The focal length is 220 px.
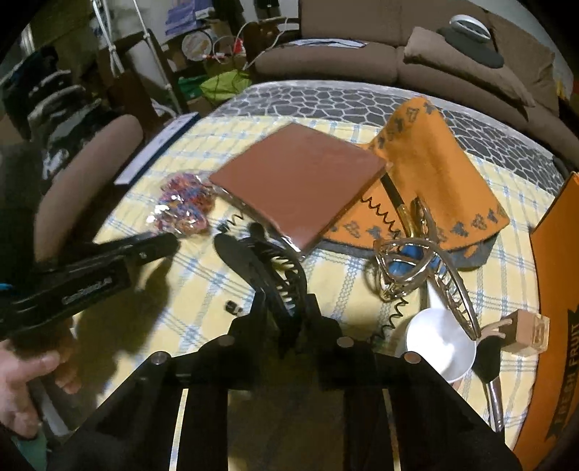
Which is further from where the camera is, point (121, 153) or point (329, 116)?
point (121, 153)

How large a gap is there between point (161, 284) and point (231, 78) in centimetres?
114.3

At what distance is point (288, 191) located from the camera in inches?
6.32

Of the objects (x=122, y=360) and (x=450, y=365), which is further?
(x=122, y=360)

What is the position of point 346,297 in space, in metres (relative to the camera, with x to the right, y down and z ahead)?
(0.039, 0.036, 0.134)

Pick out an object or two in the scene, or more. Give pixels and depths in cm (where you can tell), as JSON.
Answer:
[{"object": "coiled cord", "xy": [394, 311]}, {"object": "black hair clip", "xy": [263, 268], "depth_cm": 12.9}]

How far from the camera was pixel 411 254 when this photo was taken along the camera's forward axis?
0.127 meters

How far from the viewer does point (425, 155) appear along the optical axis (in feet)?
0.452

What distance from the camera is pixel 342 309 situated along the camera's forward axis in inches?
5.11

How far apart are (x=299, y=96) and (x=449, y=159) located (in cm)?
29.0

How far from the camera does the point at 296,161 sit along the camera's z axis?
0.179 m

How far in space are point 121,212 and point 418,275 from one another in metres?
0.318

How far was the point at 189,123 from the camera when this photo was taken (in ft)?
2.274

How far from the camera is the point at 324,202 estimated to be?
5.96 inches

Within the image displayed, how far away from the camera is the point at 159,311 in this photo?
0.148 meters

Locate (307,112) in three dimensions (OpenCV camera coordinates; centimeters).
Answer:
(3.3, -18.5, 28.3)

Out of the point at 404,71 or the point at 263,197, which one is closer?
the point at 263,197

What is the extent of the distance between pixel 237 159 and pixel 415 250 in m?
0.165
